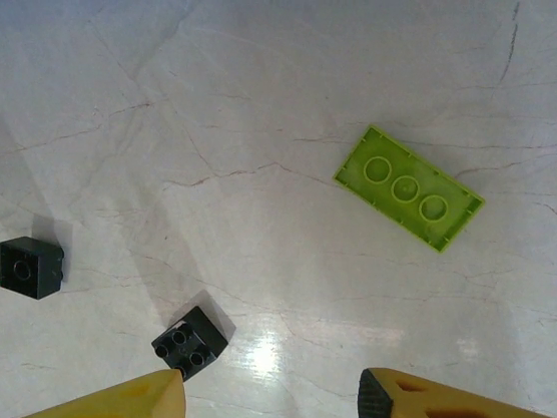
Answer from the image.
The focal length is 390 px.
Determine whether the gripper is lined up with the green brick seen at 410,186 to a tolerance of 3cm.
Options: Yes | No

No

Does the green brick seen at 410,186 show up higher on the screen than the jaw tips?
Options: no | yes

yes

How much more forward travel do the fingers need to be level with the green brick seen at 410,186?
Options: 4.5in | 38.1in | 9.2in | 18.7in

4.5in

